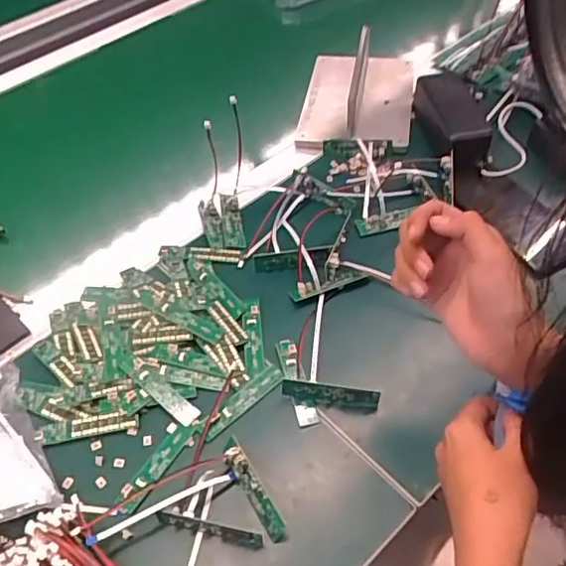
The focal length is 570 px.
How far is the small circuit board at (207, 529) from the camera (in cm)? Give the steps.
Opposite edges: (156, 515), (263, 543)
Physical size ≈ 8.3 cm
Size in the image = √((263 - 156)² + (543 - 515)²) = 111 px
Depth = focal length × physical size / size in the image = 570 × 8.3 / 111 = 42.6 cm
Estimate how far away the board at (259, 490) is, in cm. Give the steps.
Opposite edges: (226, 444), (283, 540)
Physical size ≈ 8.6 cm
Size in the image = √((283 - 226)² + (540 - 444)²) = 112 px
Depth = focal length × physical size / size in the image = 570 × 8.6 / 112 = 43.8 cm
